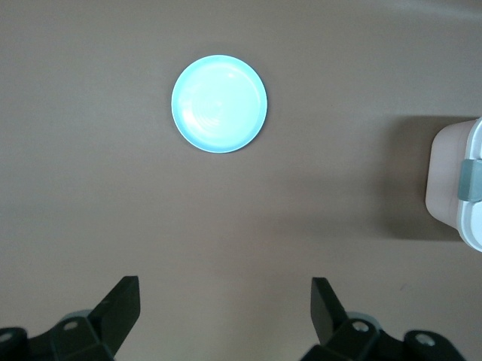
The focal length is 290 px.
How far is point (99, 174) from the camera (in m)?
0.600
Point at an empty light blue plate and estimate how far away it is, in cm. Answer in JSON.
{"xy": [219, 92], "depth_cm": 56.8}
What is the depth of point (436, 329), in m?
0.643
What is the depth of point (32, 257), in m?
0.625
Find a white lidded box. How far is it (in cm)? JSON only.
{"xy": [455, 188], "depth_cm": 49.5}
